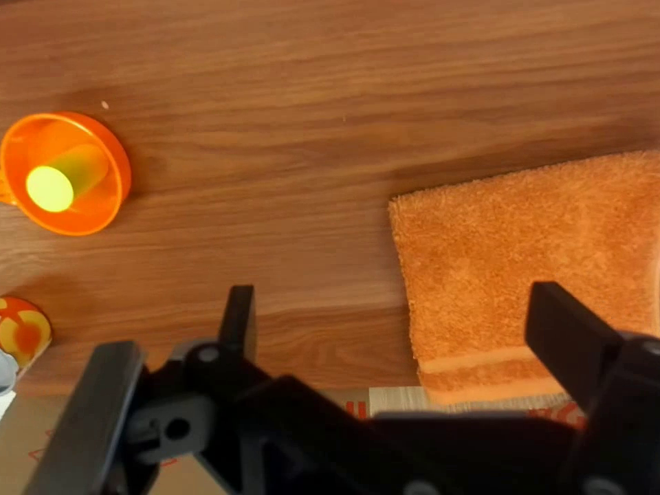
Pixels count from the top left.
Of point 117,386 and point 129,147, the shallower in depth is point 117,386.
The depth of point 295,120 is 35.9cm.
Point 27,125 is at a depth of 34.3cm.
